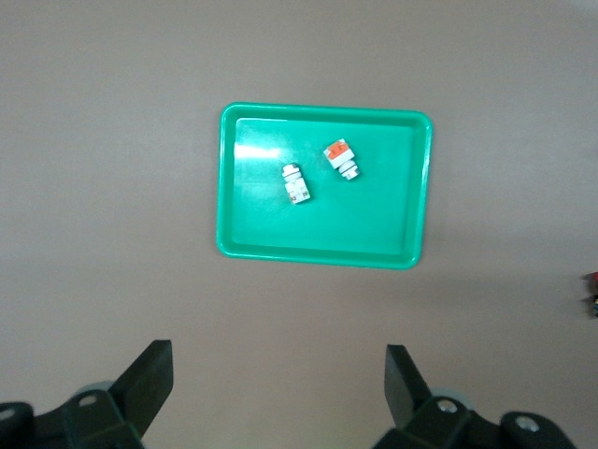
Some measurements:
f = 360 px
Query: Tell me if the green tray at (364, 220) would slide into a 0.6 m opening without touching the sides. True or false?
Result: True
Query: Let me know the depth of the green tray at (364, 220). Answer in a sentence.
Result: The green tray at (364, 220) lies at roughly 0.613 m from the camera.
